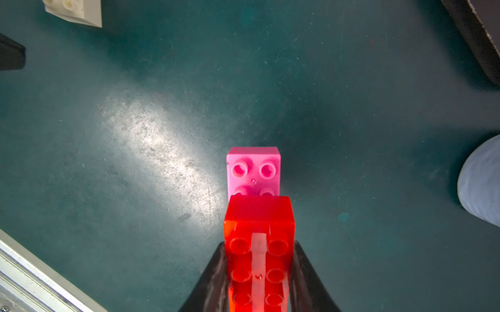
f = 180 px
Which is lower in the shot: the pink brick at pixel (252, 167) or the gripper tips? the gripper tips
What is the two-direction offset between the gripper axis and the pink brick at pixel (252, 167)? left 1 mm and up 36 mm
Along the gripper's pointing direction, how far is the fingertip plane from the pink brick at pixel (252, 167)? 24 mm
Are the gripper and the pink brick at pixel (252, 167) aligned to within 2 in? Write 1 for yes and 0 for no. 1
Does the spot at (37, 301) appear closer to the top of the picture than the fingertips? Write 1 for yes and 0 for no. 0
